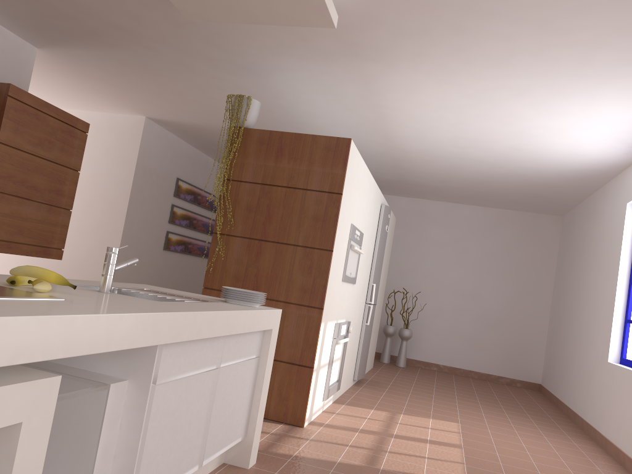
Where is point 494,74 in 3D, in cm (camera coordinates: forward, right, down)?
(358, 117, -106)

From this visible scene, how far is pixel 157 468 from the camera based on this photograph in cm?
186

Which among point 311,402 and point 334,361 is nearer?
point 311,402

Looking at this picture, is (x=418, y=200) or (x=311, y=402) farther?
(x=418, y=200)

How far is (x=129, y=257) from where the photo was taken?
20.6ft

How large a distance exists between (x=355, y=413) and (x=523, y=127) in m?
2.69

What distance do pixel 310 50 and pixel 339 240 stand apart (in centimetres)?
132

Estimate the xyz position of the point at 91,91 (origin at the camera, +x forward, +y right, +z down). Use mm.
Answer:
(5549, -2275, -1474)

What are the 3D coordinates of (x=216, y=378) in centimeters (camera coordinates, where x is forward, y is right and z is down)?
(225, -41, 58)

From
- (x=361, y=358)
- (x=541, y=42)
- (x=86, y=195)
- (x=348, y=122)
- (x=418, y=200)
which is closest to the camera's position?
(x=541, y=42)

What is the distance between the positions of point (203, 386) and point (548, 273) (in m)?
6.83

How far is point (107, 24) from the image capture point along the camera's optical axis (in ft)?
12.6

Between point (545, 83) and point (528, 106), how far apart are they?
0.44 m

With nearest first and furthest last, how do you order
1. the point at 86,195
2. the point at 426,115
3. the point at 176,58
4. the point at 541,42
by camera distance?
1. the point at 541,42
2. the point at 176,58
3. the point at 426,115
4. the point at 86,195

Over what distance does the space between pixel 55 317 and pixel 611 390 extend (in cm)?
473

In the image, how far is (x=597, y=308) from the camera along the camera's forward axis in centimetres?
540

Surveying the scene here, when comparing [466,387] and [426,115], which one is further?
[466,387]

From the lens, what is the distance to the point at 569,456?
4.12 m

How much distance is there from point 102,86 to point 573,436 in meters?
5.45

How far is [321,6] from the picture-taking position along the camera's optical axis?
280 cm

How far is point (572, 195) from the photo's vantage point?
651 cm

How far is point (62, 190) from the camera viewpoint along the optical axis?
14.9ft

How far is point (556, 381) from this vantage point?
6.74 meters
